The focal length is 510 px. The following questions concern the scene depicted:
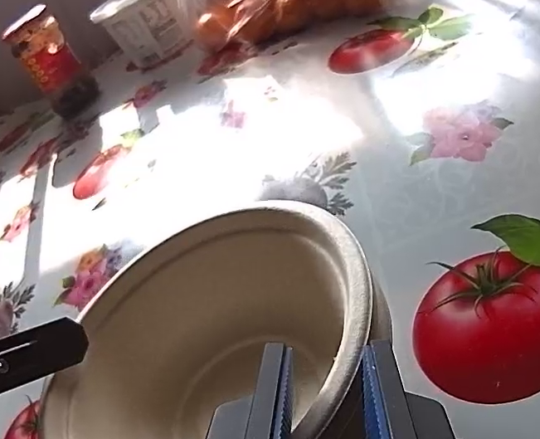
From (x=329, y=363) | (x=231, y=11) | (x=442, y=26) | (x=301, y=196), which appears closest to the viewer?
(x=329, y=363)

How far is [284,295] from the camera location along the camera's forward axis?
7.54 inches

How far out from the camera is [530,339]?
0.168m

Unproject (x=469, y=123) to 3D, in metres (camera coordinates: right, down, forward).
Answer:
(0.110, -0.054, 0.264)

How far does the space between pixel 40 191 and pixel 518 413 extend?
46.2cm

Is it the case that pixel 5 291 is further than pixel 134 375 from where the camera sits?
Yes

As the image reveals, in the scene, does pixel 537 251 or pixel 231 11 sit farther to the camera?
pixel 231 11

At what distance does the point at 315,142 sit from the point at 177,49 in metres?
0.326

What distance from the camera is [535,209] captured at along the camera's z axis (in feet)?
0.676

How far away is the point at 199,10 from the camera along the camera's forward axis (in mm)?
479

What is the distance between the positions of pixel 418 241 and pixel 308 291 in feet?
0.232

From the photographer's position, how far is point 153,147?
41.7 cm

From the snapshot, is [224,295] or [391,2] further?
[391,2]

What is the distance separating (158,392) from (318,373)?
0.068 m

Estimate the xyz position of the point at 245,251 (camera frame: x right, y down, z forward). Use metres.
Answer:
(-0.010, 0.013, 0.199)

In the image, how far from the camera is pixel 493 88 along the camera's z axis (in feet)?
0.901

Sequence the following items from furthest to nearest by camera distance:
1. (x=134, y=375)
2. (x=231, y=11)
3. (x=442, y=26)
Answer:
(x=231, y=11) → (x=442, y=26) → (x=134, y=375)

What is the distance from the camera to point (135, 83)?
565 millimetres

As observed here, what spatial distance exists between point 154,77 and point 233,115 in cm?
20.5

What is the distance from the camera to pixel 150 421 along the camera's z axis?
190 mm

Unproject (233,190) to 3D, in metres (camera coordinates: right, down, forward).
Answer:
(-0.023, -0.018, 0.320)

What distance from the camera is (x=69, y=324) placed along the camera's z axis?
179 mm

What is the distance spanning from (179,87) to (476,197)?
0.342 meters
